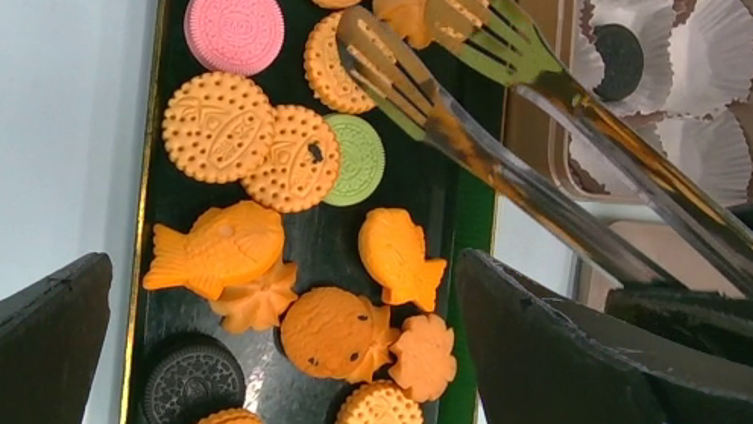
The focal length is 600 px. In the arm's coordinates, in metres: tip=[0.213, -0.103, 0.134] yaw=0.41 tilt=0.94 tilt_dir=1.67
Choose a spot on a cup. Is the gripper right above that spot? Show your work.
Cup: pixel (655, 15)
Going straight down, the gripper lands at: (183, 236)
Error right in the image ~ 0.293 m
Error up in the image ~ 0.125 m
Image right, in the arm's axes = (cos(yaw), sin(yaw)) = (cos(0.41), sin(0.41)) = (0.917, 0.399)
Image up, in the arm's axes = (-sin(yaw), cos(yaw)) = (-0.399, 0.917)
Move = error right * image right + error up * image up = 0.293 * (0.917, 0.399) + 0.125 * (-0.399, 0.917) = (0.219, 0.232) m
Target = tip + move = (0.213, -0.103) + (0.219, 0.232) = (0.432, 0.129) m
Length of the move = sqrt(0.219**2 + 0.232**2) = 0.319 m
Lined up (within 0.02 m)? 0.319 >= 0.02, so no
